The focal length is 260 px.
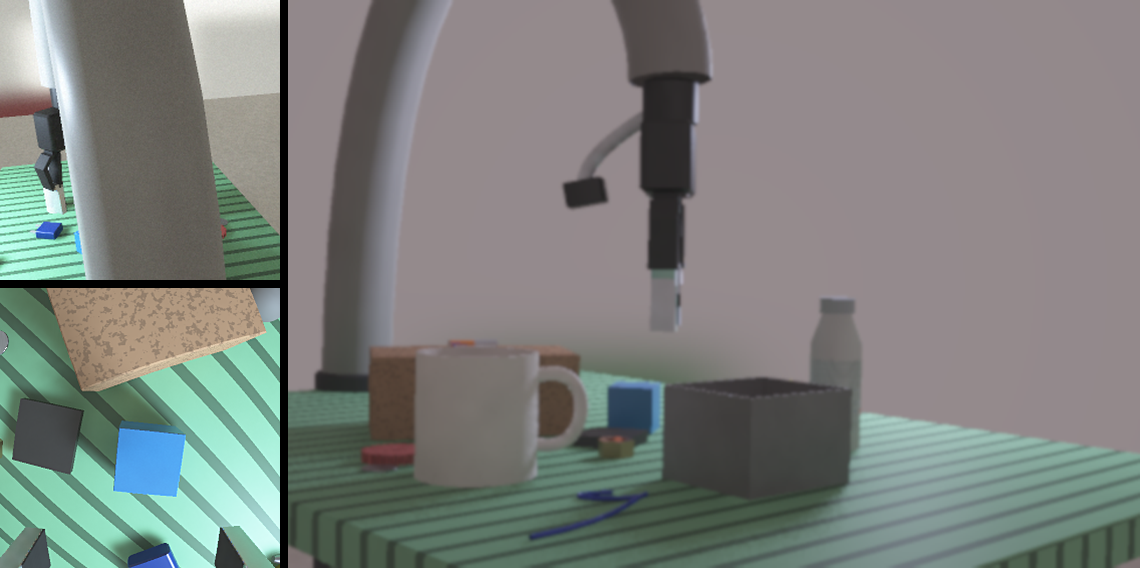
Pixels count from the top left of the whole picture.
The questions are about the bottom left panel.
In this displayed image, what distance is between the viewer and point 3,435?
7.92 inches

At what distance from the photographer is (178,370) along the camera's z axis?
0.199 metres

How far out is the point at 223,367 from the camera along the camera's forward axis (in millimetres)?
199

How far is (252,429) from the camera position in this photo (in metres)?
0.206

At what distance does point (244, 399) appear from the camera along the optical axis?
0.203 m

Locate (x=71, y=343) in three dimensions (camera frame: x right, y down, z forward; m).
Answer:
(-0.034, -0.043, 0.125)

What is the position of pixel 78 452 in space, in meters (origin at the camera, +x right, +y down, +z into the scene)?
(-0.049, 0.020, 0.205)

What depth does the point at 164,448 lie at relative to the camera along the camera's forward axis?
0.164m

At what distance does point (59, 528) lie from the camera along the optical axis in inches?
8.40

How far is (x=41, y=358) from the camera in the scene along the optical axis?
0.194 metres
